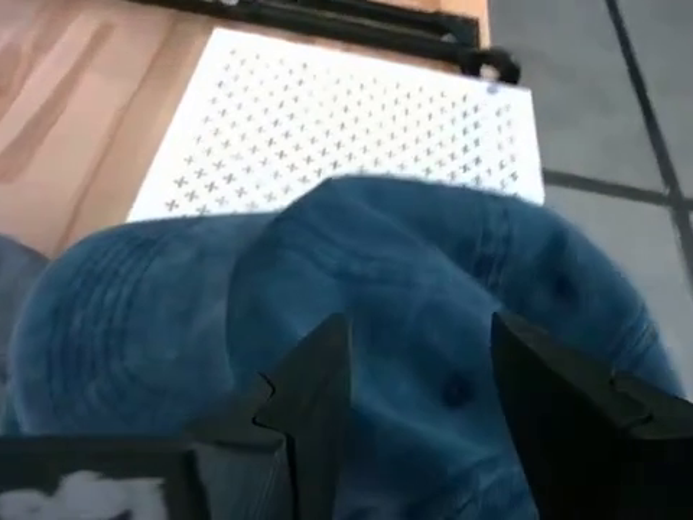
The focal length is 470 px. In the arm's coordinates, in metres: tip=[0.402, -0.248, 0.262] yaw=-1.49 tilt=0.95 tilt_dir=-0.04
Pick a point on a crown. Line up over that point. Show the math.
Crown: at (419, 332)
Spot straight below the gripper: (340, 488)
Offset right in the picture ≈ 0.011 m
Offset up in the picture ≈ 0.026 m
Picture right, in the arm's axes = (cos(yaw), sin(yaw)) = (cos(-1.49), sin(-1.49)) = (0.081, -0.997)
Picture up, in the arm's axes = (-sin(yaw), cos(yaw)) = (0.997, 0.081)
Move = offset right * picture right + offset up * picture up = 0.011 * (0.081, -0.997) + 0.026 * (0.997, 0.081) = (0.027, -0.009) m
Target = tip + move = (0.402, -0.248) + (0.027, -0.009) = (0.429, -0.257) m
Length of the move = sqrt(0.027^2 + (-0.009)^2) = 0.028 m
Lined up to begin with (within 0.02 m)? 0.028 >= 0.02, so no
